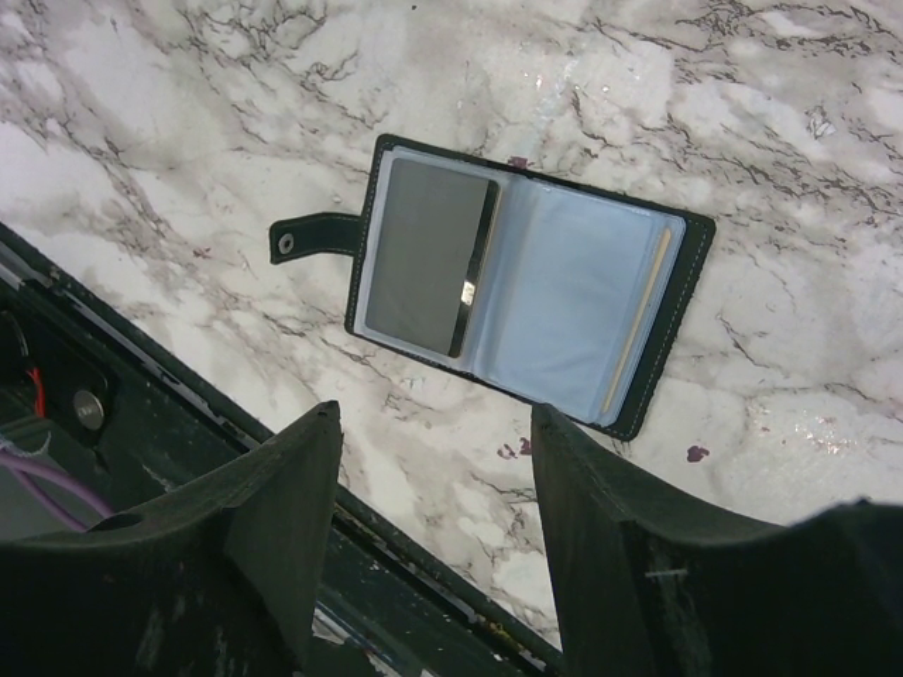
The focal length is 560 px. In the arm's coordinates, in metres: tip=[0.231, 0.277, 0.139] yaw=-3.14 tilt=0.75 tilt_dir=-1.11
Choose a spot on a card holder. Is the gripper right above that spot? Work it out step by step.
Card holder: at (534, 285)
Spot straight below the gripper: (538, 336)
Error right in the picture ~ -0.002 m
Error up in the picture ~ 0.023 m
Picture right, in the arm's axes = (cos(yaw), sin(yaw)) = (cos(-3.14), sin(-3.14)) = (-1.000, -0.002)
Picture up, in the arm's axes = (-sin(yaw), cos(yaw)) = (0.002, -1.000)
Move = error right * picture right + error up * picture up = -0.002 * (-1.000, -0.002) + 0.023 * (0.002, -1.000) = (0.002, -0.023) m
New position = tip + move = (0.231, 0.277) + (0.002, -0.023) = (0.233, 0.254) m
Distance to move = sqrt(0.002**2 + (-0.023)**2) = 0.023 m
Lined up (within 0.02 m)? 0.023 >= 0.02, so no
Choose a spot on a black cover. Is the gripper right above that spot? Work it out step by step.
Black cover: at (308, 232)
Spot straight below the gripper: (538, 336)
Error right in the picture ~ -0.109 m
Error up in the picture ~ 0.048 m
Picture right, in the arm's axes = (cos(yaw), sin(yaw)) = (cos(-3.14), sin(-3.14)) = (-1.000, -0.002)
Picture up, in the arm's axes = (-sin(yaw), cos(yaw)) = (0.002, -1.000)
Move = error right * picture right + error up * picture up = -0.109 * (-1.000, -0.002) + 0.048 * (0.002, -1.000) = (0.109, -0.048) m
New position = tip + move = (0.231, 0.277) + (0.109, -0.048) = (0.340, 0.229) m
Distance to move = sqrt(0.109**2 + (-0.048)**2) = 0.119 m
Lined up (within 0.02 m)? 0.119 >= 0.02, so no
